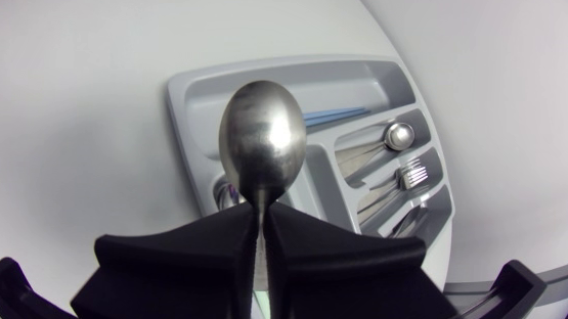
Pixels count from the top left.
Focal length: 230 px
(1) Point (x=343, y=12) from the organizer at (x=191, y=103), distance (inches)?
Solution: approx. 15.4 inches
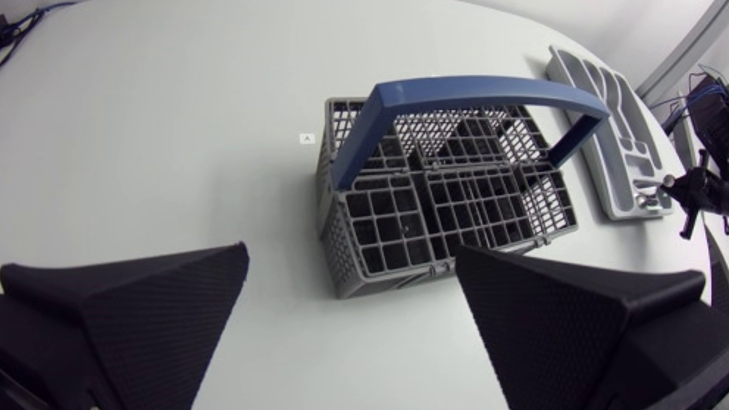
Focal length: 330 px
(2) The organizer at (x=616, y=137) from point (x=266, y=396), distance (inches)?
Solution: approx. 26.0 inches
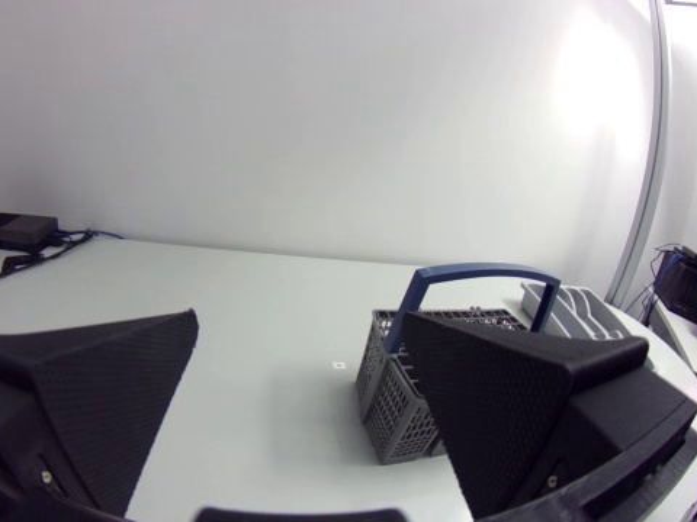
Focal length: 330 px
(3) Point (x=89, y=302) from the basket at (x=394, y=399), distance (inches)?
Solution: approx. 20.0 inches
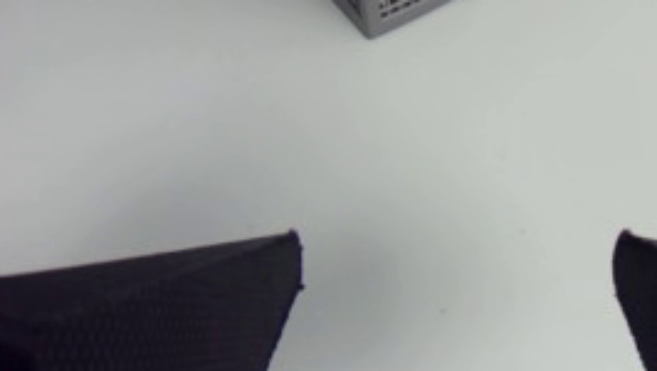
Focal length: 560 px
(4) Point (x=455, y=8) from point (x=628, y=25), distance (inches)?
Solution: approx. 4.1 inches
